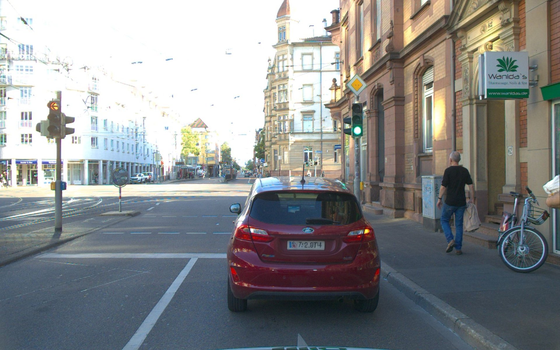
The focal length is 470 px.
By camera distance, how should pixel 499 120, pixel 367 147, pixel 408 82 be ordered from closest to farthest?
pixel 499 120
pixel 408 82
pixel 367 147

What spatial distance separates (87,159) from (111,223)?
56589mm

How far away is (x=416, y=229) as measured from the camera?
11.8 m

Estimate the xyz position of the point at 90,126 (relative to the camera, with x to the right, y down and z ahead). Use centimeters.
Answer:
(-2732, -611, 6644)

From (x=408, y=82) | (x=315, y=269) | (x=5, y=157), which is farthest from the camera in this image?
(x=5, y=157)

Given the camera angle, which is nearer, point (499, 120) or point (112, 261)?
point (112, 261)

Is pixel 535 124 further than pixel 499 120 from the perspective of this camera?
No

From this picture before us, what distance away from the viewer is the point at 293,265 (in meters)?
4.65

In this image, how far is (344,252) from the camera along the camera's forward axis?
4664mm

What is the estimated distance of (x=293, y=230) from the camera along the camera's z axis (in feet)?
15.3

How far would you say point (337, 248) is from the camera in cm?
464

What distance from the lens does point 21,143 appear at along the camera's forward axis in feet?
201

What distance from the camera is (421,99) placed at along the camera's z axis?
1346 cm

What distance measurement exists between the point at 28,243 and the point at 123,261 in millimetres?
2731

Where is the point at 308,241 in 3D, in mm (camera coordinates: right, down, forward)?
(236, 650, 4618)

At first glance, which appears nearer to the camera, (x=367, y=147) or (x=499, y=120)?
(x=499, y=120)

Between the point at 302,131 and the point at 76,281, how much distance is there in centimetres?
5672

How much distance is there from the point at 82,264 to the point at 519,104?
26.1 feet

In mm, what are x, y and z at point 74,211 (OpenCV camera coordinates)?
(-8130, 1454, 18229)

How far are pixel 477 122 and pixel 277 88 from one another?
2152 inches

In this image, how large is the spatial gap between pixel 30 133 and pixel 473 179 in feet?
211

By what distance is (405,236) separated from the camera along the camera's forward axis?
34.8 ft

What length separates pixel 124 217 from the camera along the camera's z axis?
51.7 feet
